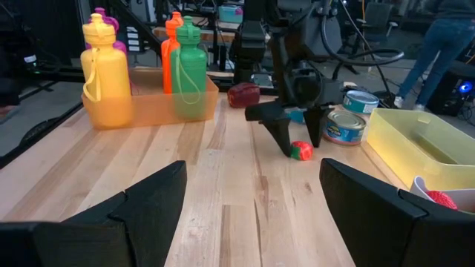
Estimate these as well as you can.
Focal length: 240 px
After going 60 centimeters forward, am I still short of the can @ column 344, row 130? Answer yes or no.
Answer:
No
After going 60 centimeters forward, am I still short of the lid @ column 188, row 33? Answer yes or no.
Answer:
No
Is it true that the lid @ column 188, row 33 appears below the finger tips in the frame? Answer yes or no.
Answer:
No
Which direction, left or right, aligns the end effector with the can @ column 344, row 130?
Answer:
Right
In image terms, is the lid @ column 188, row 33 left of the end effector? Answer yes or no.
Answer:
Yes
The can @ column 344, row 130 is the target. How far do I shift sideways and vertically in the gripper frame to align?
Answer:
Right 19.5 centimeters, down 10.4 centimeters
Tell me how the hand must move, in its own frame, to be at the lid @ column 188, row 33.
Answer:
Left 10.1 centimeters, up 7.1 centimeters, forward 39.3 centimeters
